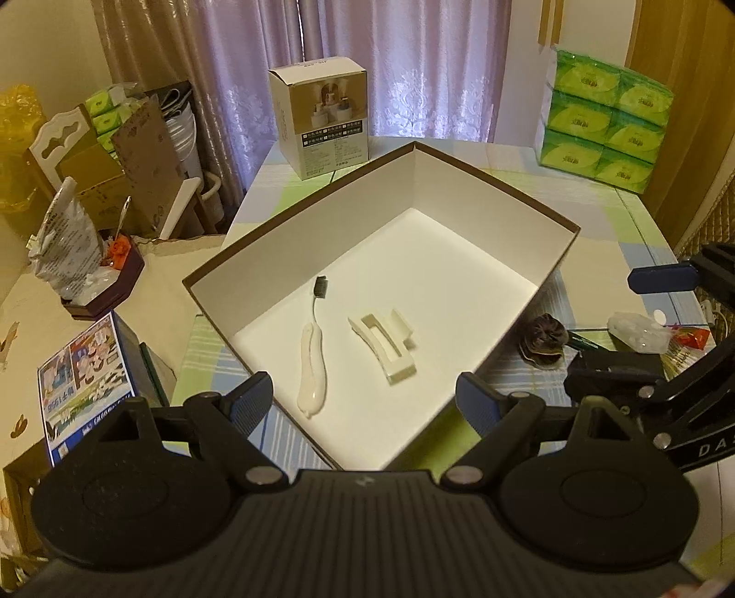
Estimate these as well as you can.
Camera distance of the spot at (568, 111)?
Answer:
approximately 497 millimeters
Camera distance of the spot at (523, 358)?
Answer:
approximately 362 millimeters
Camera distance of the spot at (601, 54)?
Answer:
approximately 511 millimeters
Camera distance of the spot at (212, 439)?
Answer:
approximately 71 millimeters
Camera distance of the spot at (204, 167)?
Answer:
approximately 1441 millimeters
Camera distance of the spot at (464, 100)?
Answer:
approximately 1256 millimeters
